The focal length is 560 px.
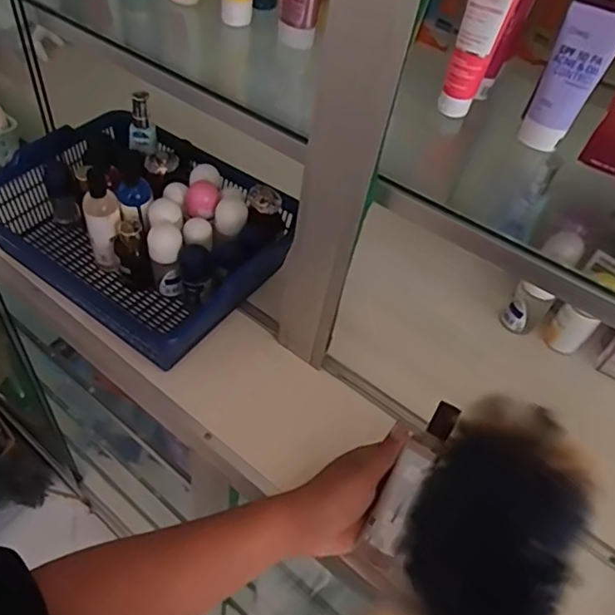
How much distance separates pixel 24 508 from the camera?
128.2 cm

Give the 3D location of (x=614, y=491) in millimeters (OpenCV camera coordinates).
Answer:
(372, 227, 754)

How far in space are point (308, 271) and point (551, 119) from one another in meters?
0.238

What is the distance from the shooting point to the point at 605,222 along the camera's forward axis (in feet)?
2.242

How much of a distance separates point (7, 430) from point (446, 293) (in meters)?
1.198

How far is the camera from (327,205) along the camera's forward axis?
0.470m

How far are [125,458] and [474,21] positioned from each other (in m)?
1.248

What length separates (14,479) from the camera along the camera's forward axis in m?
1.310

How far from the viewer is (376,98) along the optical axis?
0.378 metres

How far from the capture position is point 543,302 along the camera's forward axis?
26.46 inches

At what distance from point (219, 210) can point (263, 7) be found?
9.17 inches

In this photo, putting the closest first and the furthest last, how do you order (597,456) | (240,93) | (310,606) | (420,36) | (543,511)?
(543,511), (420,36), (240,93), (597,456), (310,606)

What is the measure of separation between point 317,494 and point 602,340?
40.3 cm

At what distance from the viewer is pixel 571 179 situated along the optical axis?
0.661 metres

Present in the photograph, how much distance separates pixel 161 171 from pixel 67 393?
899 millimetres

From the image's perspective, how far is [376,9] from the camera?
0.347 metres

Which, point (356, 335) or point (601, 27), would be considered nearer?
point (601, 27)

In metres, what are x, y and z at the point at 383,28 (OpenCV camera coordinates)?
(0.045, -0.172, 0.351)

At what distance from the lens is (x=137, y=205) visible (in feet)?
2.033

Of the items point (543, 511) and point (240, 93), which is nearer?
point (543, 511)

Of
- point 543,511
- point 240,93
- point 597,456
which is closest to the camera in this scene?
point 543,511

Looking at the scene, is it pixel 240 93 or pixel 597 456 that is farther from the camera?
pixel 597 456

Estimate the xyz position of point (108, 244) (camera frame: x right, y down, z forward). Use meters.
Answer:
(-0.234, -0.074, 0.629)
